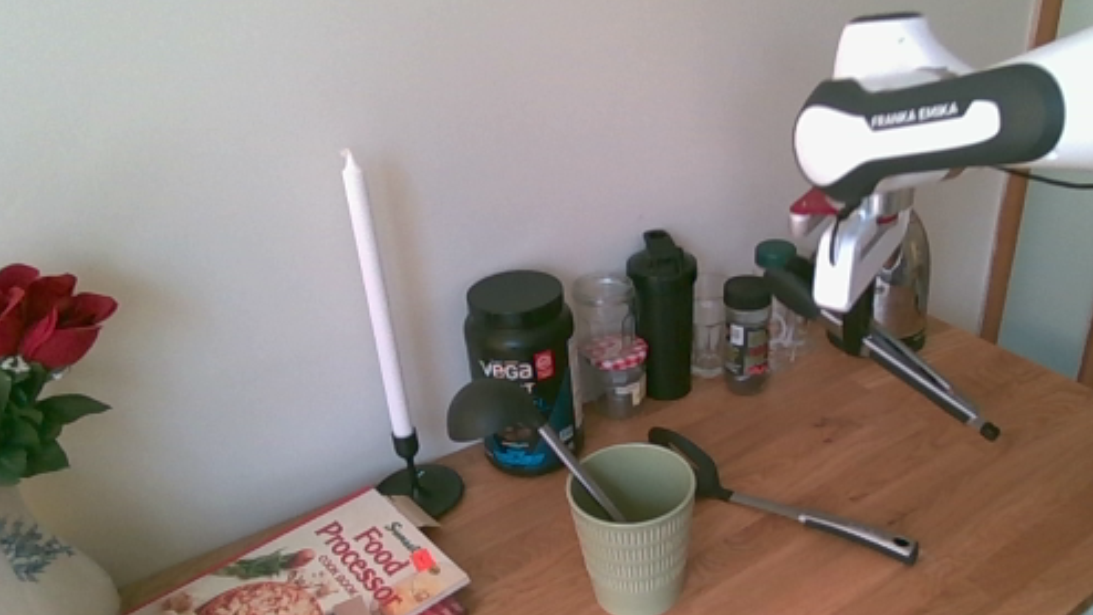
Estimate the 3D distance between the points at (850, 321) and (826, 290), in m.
0.12
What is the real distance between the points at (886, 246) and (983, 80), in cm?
34.0
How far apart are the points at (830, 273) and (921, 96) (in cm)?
23.7
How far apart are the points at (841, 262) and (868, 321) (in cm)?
15.1
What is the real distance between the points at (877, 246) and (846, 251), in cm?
8.1
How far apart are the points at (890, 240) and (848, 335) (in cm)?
11.3
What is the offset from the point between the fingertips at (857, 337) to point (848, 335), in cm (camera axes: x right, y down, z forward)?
-1.1, -0.2, -0.6
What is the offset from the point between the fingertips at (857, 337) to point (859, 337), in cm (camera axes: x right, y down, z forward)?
0.0, 0.0, -1.3
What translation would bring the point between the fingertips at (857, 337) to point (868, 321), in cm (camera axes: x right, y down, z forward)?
0.8, -1.6, -1.6
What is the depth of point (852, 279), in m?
0.83
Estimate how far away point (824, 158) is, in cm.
69.4
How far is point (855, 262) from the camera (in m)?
0.82
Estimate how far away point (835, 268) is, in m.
0.81
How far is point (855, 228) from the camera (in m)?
0.80
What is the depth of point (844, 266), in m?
0.81
